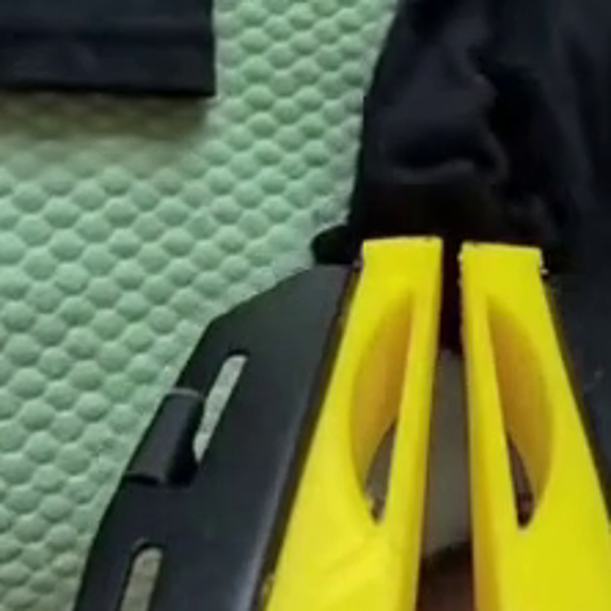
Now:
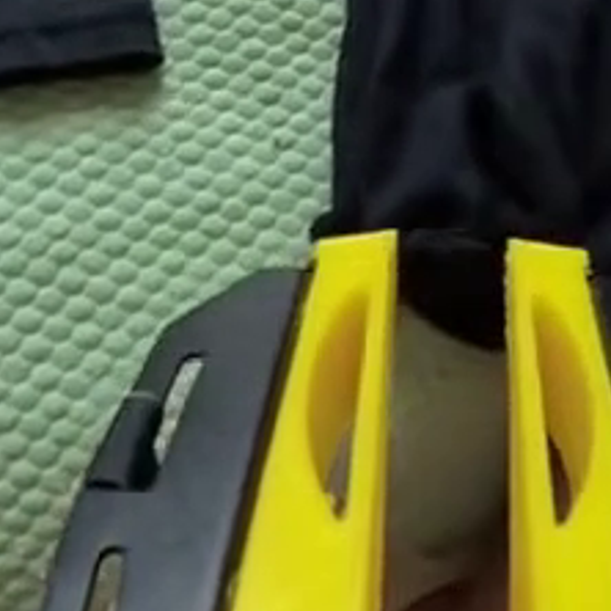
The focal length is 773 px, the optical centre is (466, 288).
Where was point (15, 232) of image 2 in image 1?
[22, 279]
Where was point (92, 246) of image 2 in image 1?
[108, 306]
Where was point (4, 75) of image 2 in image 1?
[33, 83]
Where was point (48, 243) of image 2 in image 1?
[58, 297]
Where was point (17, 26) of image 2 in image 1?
[59, 24]
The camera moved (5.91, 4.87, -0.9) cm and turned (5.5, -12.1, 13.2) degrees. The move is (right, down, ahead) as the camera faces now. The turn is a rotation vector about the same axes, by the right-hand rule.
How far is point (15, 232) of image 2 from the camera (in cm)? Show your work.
Same point in image 1: (22, 279)
Lens distortion: too large to triangulate
Depth by eye ≈ 18.9 cm
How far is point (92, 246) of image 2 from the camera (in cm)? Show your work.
Same point in image 1: (108, 306)
Lens distortion: too large to triangulate
Depth by eye ≈ 19.9 cm
